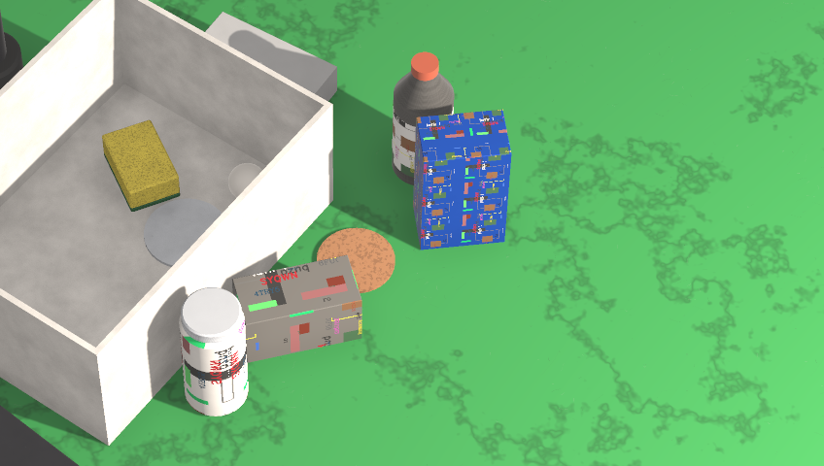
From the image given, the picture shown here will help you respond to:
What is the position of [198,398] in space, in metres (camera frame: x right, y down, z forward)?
(-0.223, 0.174, 2.845)

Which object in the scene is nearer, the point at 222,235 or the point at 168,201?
the point at 222,235

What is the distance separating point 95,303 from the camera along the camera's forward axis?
2.952m

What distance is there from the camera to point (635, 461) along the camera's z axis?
2.849 m

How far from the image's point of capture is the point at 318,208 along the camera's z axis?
118.89 inches

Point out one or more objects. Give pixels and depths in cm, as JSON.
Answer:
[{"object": "box", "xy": [299, 308], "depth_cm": 286.9}, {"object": "sponge", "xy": [141, 165], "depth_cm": 302.0}]

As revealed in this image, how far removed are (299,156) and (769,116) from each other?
58.1cm

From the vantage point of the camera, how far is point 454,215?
9.717 ft

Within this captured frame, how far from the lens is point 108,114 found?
3109 mm

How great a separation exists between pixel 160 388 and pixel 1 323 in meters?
0.195

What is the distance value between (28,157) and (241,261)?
0.968ft

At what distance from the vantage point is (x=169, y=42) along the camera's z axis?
9.882 feet

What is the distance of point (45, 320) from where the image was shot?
273.4cm

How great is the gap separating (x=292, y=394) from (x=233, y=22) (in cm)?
49.2

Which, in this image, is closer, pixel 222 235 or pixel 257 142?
pixel 222 235

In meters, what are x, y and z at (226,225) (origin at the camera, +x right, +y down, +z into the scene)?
(-0.193, -0.008, 2.828)

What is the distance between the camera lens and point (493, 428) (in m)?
2.869
